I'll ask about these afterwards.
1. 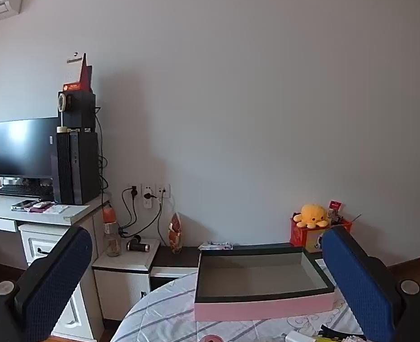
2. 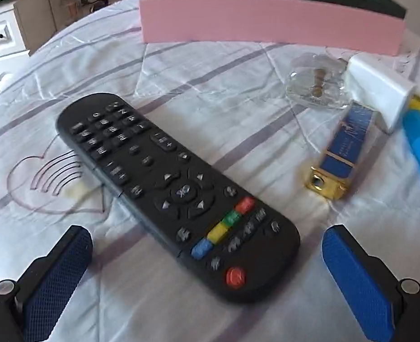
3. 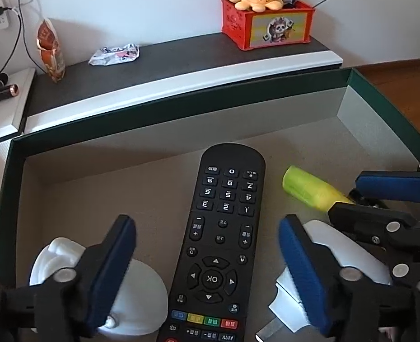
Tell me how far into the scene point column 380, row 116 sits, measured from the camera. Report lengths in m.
0.19 meters
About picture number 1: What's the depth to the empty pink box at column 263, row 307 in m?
0.49 meters
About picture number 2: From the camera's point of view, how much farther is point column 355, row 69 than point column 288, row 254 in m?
0.06 meters
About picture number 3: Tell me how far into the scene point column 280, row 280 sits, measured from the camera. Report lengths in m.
0.13 meters
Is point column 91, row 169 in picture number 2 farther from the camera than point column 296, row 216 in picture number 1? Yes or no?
no
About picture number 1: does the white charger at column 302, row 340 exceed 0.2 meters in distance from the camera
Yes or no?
yes
